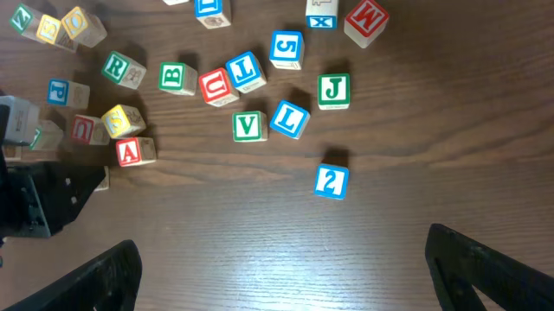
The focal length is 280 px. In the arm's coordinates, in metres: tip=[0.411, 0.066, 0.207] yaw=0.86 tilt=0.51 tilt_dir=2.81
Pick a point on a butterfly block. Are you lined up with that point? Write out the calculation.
Butterfly block: at (331, 176)
Spot straight below the gripper: (315, 194)
Gap right in the image ≈ 0.019 m
Gap up in the image ≈ 0.020 m
Image right, in the arm's axes = (cos(yaw), sin(yaw)) = (cos(0.86), sin(0.86)) = (0.652, 0.758)
Image up, in the arm's axes = (-sin(yaw), cos(yaw)) = (-0.758, 0.652)
Move = gap right × image right + gap up × image up = 0.019 × (0.652, 0.758) + 0.020 × (-0.758, 0.652) = (-0.003, 0.027) m
Target = tip + move = (0.411, 0.066) + (-0.003, 0.027) = (0.408, 0.093) m
Distance to move = √((-0.003)² + 0.027²) = 0.027 m
Lined up (within 0.02 m)? 0.027 ≥ 0.02, so no
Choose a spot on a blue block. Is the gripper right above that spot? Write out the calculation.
Blue block: at (58, 85)
Spot straight below the gripper: (315, 194)
Gap right in the image ≈ -0.306 m
Gap up in the image ≈ 0.126 m
Image right, in the arm's axes = (cos(yaw), sin(yaw)) = (cos(0.86), sin(0.86)) = (0.652, 0.758)
Image up, in the arm's axes = (-sin(yaw), cos(yaw)) = (-0.758, 0.652)
Move = gap right × image right + gap up × image up = -0.306 × (0.652, 0.758) + 0.126 × (-0.758, 0.652) = (-0.295, -0.150) m
Target = tip + move = (0.411, 0.066) + (-0.295, -0.150) = (0.116, -0.084) m
Distance to move = √((-0.295)² + (-0.150)²) = 0.331 m
Lined up (within 0.02 m)? 0.331 ≥ 0.02, so no
